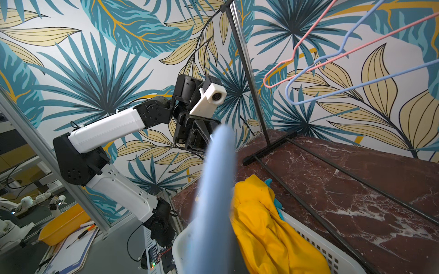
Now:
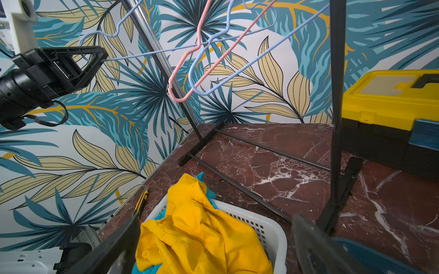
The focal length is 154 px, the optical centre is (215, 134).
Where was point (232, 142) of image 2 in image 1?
[305, 157]
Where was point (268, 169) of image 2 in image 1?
[349, 200]
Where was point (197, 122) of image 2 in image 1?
[266, 127]
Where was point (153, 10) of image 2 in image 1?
[248, 15]
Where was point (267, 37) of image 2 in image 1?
[384, 44]
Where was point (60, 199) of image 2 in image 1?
[153, 163]
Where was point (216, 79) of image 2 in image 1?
[299, 86]
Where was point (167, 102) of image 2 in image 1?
[242, 102]
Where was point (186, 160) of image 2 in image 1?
[250, 161]
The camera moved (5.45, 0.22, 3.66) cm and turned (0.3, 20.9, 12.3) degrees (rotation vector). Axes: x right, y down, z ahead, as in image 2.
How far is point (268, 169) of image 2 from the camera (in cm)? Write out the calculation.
Same point in image 1: (349, 200)
Lens distortion: small, but non-square pixels can throw off triangulation
Estimated depth ≈ 53.6 cm
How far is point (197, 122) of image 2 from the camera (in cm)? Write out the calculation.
Same point in image 1: (266, 127)
Lens distortion: small
With the camera's turn undone = (266, 127) rotated by (-0.3, -20.9, -12.3) degrees = (206, 124)
Disparity in x = 206 − 197 = 9 px, too small to triangulate
Estimated depth ≈ 108.0 cm
